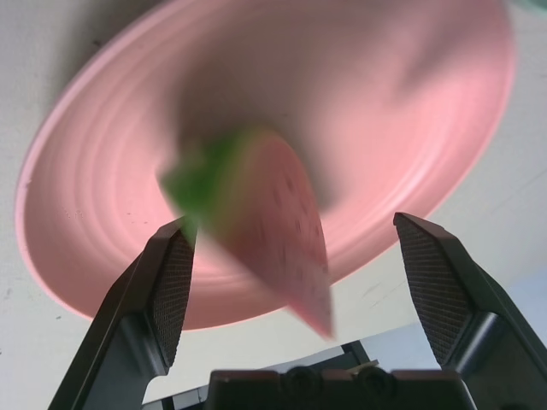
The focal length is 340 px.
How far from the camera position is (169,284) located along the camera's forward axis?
3.73 inches

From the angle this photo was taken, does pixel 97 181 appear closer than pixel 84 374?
No

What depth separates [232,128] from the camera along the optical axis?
0.414 ft

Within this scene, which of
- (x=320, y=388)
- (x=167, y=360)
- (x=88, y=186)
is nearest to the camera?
(x=320, y=388)

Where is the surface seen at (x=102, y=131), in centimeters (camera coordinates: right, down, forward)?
(-5.4, -2.4, 10.9)

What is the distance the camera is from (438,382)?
6.1 cm

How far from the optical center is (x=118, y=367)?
0.243ft

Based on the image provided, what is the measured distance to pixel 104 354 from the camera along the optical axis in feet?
0.23

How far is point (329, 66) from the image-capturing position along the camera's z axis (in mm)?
119

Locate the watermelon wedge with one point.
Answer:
(269,223)

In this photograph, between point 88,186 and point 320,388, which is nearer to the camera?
point 320,388

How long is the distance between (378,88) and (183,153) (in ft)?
0.26

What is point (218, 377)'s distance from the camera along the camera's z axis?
64 millimetres

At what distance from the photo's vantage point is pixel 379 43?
4.56 inches

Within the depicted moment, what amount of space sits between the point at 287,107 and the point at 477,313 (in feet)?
0.29

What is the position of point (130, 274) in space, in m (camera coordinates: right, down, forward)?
(-0.037, 0.019, 0.091)

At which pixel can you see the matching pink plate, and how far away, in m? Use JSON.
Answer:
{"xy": [103, 223], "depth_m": 0.139}

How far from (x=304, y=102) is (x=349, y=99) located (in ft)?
0.06

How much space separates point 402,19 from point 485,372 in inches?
4.13
